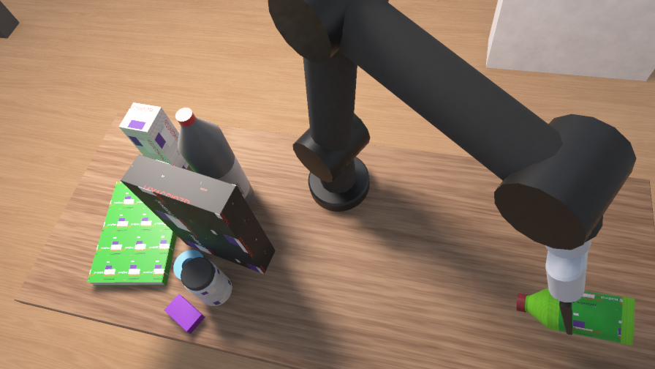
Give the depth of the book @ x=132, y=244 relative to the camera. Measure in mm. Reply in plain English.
Relative to the camera, the book @ x=132, y=244 sits at a depth of 1009mm.
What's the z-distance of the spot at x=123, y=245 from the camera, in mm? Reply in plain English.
The spot at x=123, y=245 sits 1011mm from the camera.
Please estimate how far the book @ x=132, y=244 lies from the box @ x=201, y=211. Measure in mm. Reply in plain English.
Measured point to point, the book @ x=132, y=244 and the box @ x=201, y=211 are 365mm apart.
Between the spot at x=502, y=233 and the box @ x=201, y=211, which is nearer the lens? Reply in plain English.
Between the spot at x=502, y=233 and the box @ x=201, y=211, the nearer to the camera turns out to be the box @ x=201, y=211.
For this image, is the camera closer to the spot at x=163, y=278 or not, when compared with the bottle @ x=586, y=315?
Nope.
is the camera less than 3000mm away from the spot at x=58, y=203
Yep.
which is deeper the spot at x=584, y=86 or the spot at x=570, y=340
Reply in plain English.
As for the spot at x=584, y=86 and the spot at x=570, y=340, the farther away is the spot at x=584, y=86.
